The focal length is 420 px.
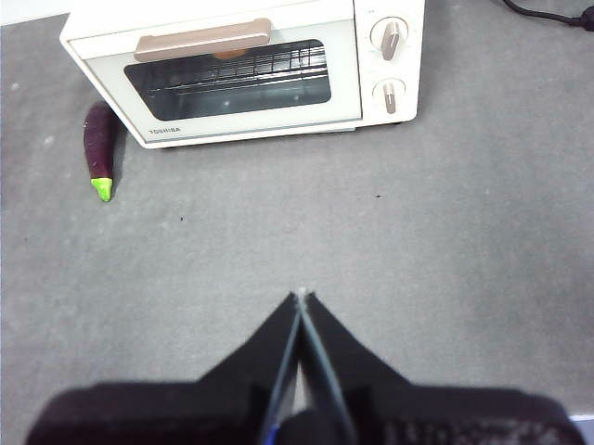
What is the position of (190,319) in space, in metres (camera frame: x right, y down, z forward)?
(-0.125, 0.108, 0.460)

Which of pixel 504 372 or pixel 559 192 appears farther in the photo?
pixel 559 192

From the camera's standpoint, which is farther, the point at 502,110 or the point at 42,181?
the point at 42,181

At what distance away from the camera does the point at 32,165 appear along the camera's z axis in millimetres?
614

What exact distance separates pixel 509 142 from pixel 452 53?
172 millimetres

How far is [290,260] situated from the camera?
47.7 cm

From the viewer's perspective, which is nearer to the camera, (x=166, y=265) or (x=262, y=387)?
(x=262, y=387)

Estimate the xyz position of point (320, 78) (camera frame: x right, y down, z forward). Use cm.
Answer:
(1.8, -15.9, 46.5)

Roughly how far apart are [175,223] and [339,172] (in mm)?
215

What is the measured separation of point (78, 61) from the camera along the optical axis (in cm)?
43.4

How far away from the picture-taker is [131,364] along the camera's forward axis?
445 millimetres

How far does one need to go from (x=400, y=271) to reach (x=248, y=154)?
25.6 centimetres

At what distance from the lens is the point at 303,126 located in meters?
0.527

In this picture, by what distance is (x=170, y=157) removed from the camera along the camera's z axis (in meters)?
0.581

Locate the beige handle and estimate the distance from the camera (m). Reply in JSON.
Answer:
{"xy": [203, 40], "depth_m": 0.394}

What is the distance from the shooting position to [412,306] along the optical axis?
429mm

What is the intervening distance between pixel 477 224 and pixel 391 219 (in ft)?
0.305

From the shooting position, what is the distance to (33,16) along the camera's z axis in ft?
2.631
